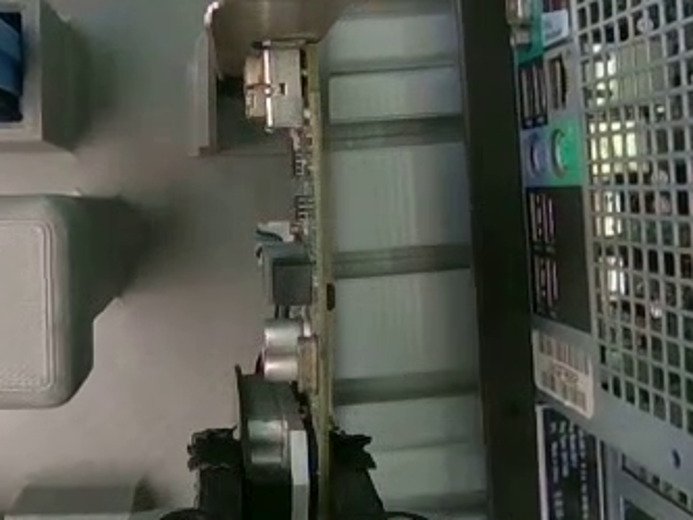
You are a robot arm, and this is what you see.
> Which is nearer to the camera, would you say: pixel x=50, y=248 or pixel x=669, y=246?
pixel x=50, y=248
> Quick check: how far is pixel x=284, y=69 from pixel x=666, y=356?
100 mm
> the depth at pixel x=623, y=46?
184 mm
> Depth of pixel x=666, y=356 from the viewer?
179 mm
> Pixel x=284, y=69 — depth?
142 mm
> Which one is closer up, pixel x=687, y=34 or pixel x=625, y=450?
pixel x=687, y=34
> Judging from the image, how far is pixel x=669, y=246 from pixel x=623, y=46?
45 mm
